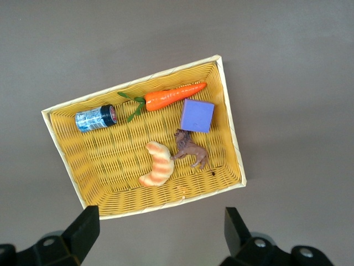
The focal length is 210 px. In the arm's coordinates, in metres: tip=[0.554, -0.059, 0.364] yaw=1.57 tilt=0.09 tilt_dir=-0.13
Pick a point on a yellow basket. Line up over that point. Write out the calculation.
Yellow basket: pixel (61, 144)
Spot straight below the gripper: (174, 128)
Error right in the image ≈ -0.249 m
Error up in the image ≈ -0.026 m
Image right, in the arm's axes = (cos(yaw), sin(yaw)) = (cos(1.57), sin(1.57)) = (0.001, 1.000)
Image up, in the arm's axes = (-sin(yaw), cos(yaw)) = (-1.000, 0.001)
Move = error right × image right + error up × image up = -0.249 × (0.001, 1.000) + (-0.026) × (-1.000, 0.001) = (0.026, -0.249) m
New position = tip + move = (0.554, -0.059) + (0.026, -0.249) = (0.580, -0.308) m
Length of the move = √(0.026² + (-0.249)²) = 0.250 m
Lined up to begin with (within 0.02 m)? 0.250 ≥ 0.02, so no
